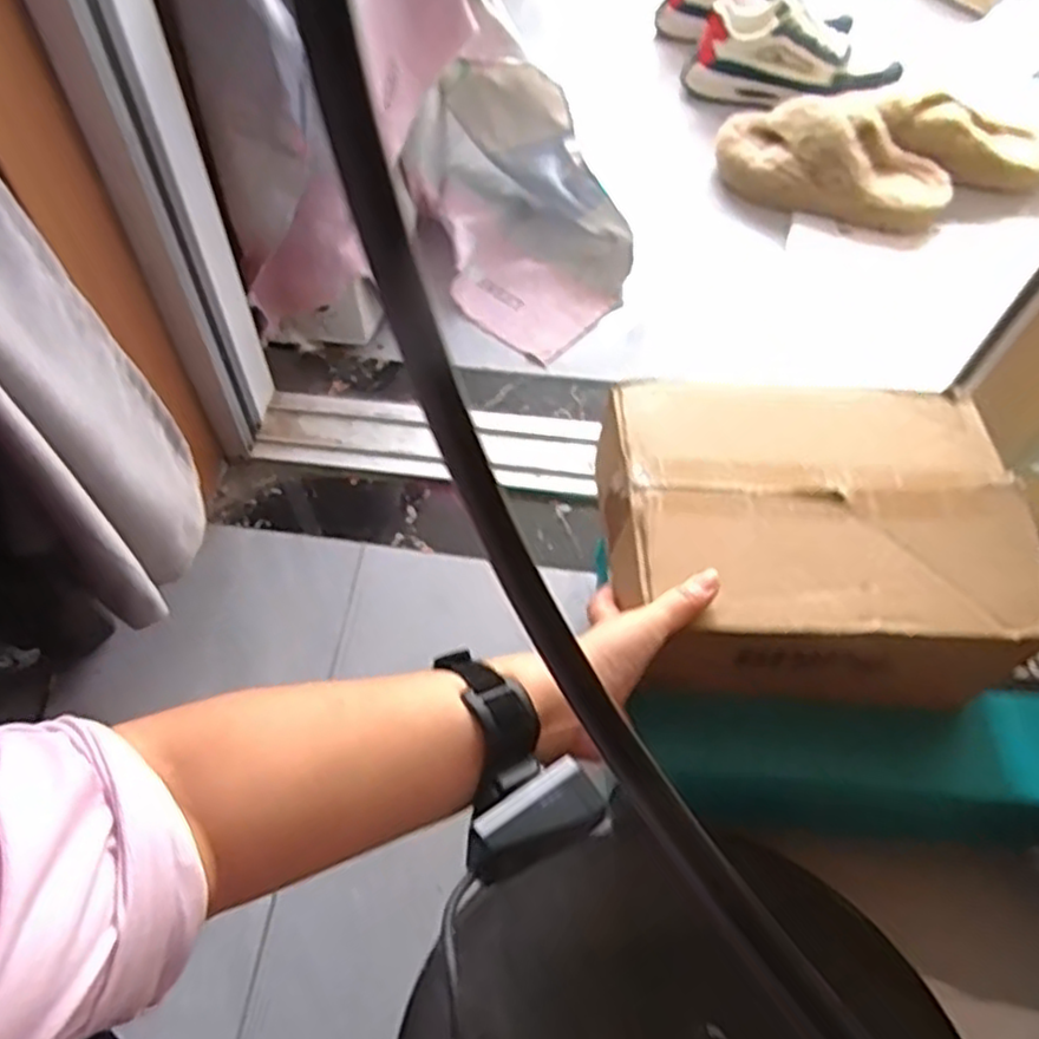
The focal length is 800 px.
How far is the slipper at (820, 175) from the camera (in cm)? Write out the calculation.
Edges: (715, 140), (955, 189)
Real span across the line of sight: about 31.2 cm
Span in pixels = sqrt((955 - 715)^2 + (189 - 140)^2) = 245 px
Depth = focal length * real span / span in pixels = 800 * 31.2 / 245 = 101.9 cm
